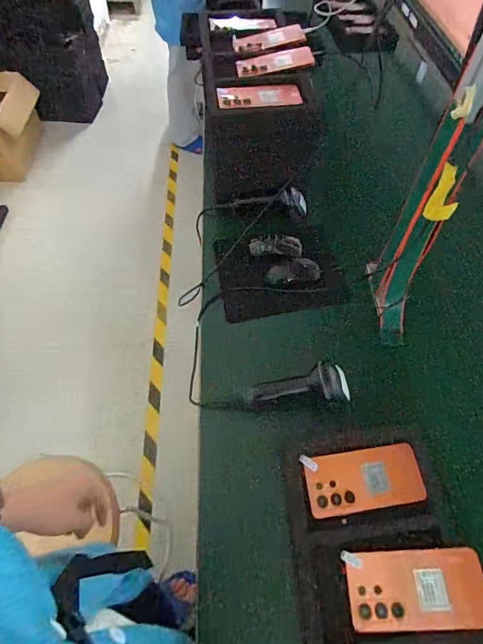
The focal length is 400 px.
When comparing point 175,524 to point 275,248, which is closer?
point 275,248

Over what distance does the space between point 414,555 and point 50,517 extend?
1.562 ft

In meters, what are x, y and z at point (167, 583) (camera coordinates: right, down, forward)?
(-0.180, 0.638, 1.195)

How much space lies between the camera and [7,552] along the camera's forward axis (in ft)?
1.25

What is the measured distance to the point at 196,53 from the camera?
1.24 m

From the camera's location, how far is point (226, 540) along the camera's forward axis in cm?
63.2

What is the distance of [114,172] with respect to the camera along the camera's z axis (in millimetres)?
1973

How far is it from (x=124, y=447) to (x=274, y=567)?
2.975 ft

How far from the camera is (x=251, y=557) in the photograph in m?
0.62

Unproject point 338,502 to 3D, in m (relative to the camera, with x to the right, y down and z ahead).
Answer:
(0.141, 0.243, 0.620)

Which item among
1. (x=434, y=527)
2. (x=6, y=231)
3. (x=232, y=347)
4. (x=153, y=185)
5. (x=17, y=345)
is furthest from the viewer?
(x=153, y=185)

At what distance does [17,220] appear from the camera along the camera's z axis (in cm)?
177.8

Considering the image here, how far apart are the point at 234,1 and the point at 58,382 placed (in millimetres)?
1629

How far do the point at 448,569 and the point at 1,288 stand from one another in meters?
1.68

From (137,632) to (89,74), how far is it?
2.27 meters

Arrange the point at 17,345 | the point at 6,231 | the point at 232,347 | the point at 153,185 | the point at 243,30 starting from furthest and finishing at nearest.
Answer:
the point at 153,185 > the point at 6,231 > the point at 17,345 > the point at 243,30 > the point at 232,347

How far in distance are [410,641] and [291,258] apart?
58.0 cm

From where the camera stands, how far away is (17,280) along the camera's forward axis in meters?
1.68

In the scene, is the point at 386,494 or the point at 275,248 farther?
the point at 275,248

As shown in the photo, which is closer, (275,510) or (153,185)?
(275,510)

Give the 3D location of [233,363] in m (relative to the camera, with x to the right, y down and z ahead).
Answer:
(-0.011, 0.061, 0.738)

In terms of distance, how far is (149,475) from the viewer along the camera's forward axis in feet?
4.49

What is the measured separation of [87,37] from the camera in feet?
6.04
